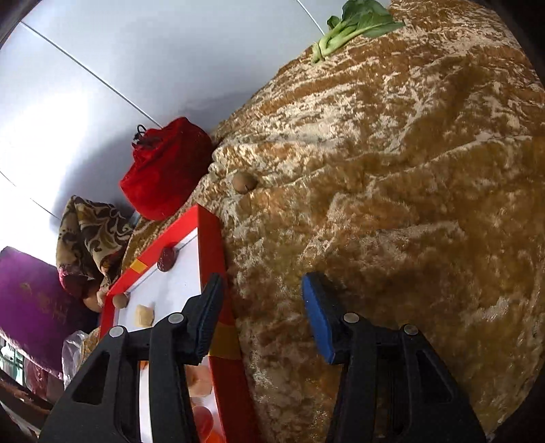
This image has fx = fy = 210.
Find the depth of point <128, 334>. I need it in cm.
6.4 cm
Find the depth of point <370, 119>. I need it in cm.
15.7 cm
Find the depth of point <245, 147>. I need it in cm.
22.9 cm
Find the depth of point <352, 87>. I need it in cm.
19.0 cm
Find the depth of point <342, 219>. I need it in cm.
12.5 cm
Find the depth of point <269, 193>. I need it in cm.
17.2 cm
